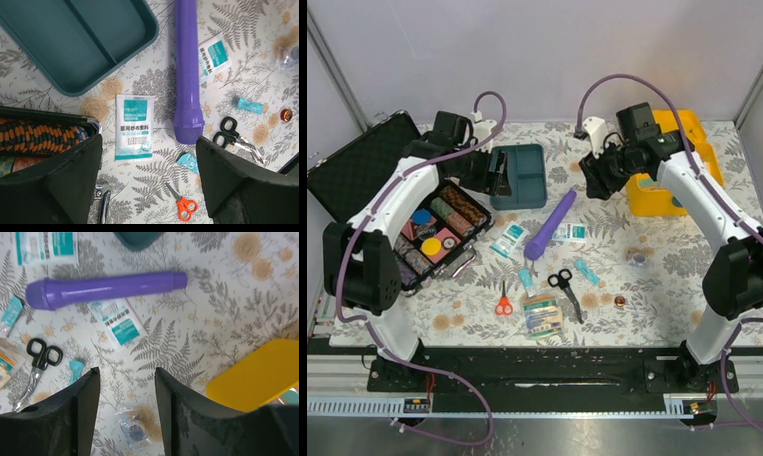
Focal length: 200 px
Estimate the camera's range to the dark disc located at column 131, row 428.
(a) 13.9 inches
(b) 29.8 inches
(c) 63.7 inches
(a)
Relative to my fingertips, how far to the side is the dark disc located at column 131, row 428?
0.3 inches to the right.
